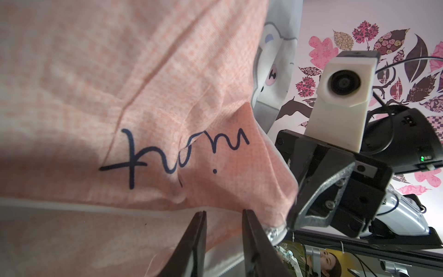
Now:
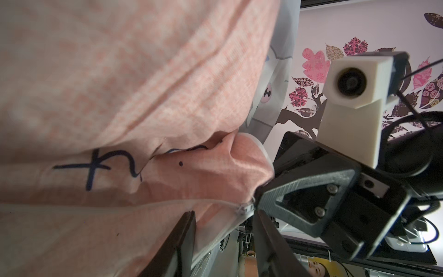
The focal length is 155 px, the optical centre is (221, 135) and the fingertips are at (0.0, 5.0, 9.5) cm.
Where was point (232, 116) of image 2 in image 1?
[235, 84]
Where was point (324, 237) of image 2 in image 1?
[333, 223]
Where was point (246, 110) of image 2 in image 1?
[248, 81]
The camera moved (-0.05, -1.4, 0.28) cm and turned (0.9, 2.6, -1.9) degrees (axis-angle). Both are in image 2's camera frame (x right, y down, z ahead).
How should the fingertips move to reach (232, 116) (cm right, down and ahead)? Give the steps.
Match in image 1: (235, 84)
Lens distortion: small, but non-square pixels can throw off triangulation
Depth ≈ 9.9 cm
Right of the camera = (x - centre x) * depth / focal length = (232 - 221) * 9.9 / 155 = 0.7 cm
Down from the camera = (y - centre y) * depth / focal length = (116 - 135) * 9.9 / 155 = -1.2 cm
Offset = (right, down, depth) - fingertips = (0.7, -1.2, 9.9) - (0.0, 5.0, 9.5) = (0.7, -6.2, 0.4) cm
Between the fingers? no
